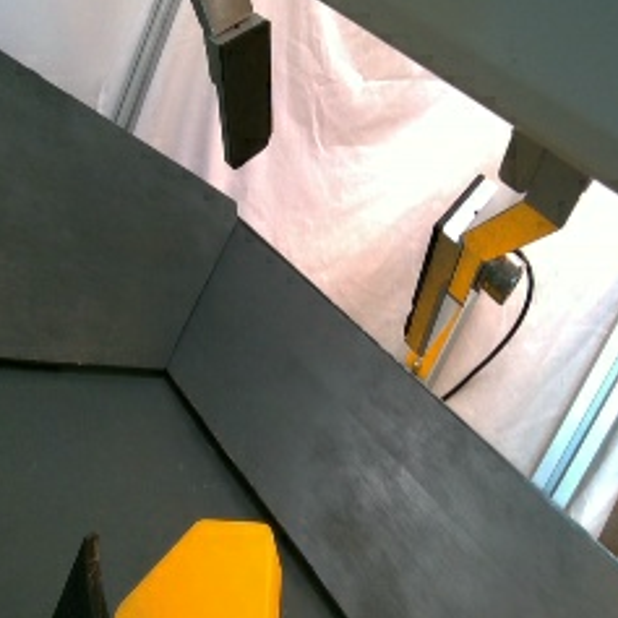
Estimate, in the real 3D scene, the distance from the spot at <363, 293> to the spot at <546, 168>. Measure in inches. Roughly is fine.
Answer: Close to 20 inches.
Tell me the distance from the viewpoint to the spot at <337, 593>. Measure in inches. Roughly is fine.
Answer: It's 14 inches away.
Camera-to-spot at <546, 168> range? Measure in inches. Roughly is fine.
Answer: 3 inches or so.
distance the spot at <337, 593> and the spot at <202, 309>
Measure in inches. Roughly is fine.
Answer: ~12 inches
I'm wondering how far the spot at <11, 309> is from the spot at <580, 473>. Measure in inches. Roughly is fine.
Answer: That's roughly 22 inches.
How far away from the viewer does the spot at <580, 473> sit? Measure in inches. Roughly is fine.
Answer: Its depth is about 17 inches.
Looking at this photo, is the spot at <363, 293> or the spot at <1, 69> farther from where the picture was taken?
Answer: The spot at <363, 293> is further.
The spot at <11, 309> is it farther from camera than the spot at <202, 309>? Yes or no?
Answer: No
